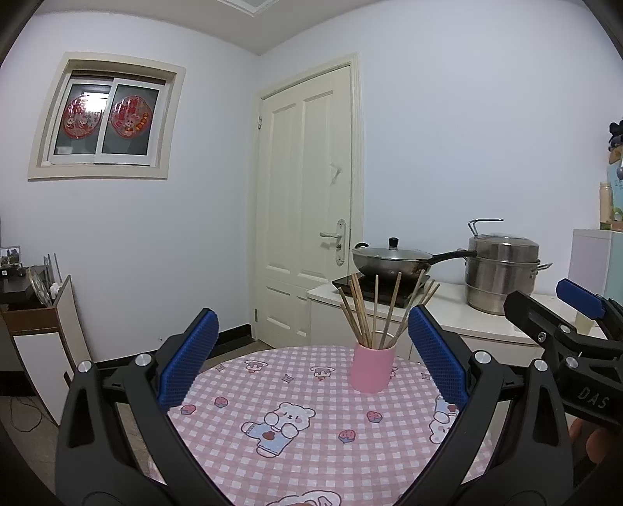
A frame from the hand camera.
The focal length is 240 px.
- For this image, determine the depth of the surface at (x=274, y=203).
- 1637mm
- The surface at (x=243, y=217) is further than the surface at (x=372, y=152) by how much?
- 644mm
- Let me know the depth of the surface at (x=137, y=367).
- 58mm
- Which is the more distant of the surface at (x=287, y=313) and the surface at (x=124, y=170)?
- the surface at (x=287, y=313)
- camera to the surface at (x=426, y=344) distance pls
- 93mm
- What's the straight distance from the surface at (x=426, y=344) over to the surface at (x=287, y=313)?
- 1615mm
